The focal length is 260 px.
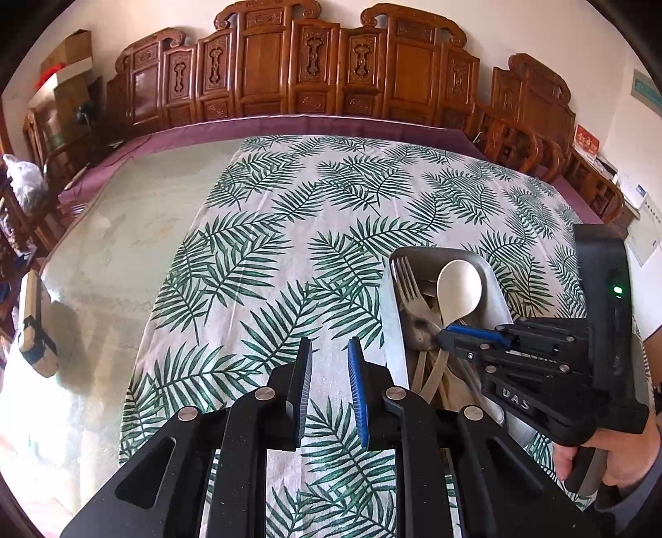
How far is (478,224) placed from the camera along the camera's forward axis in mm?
370

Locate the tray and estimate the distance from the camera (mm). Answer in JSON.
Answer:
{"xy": [389, 298], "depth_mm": 223}

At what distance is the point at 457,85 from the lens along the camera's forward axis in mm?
854

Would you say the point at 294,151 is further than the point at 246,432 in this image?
Yes

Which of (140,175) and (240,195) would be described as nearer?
(240,195)

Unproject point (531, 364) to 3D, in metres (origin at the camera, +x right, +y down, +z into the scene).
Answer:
(0.123, 0.051, 0.114)

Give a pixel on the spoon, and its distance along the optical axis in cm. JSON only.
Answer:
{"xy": [459, 287], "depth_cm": 24.2}

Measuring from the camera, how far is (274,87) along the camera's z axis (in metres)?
0.916

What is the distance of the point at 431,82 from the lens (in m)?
0.867

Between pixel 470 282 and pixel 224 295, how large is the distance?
0.267 m

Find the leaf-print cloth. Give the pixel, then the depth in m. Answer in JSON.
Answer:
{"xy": [289, 231], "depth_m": 0.330}

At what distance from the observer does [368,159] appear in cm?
47.2

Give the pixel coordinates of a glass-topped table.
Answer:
(137,215)

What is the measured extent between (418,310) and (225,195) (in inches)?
13.41

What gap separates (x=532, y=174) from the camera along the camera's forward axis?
0.623 m

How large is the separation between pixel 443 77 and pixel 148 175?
4.188 ft

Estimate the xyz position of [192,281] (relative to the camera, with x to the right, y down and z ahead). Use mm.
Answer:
(-166, -1, 274)

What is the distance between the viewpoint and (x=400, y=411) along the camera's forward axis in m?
0.073

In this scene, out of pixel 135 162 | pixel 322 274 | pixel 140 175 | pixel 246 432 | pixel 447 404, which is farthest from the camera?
pixel 135 162

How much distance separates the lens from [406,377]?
0.550ft

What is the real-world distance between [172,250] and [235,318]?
0.156 m
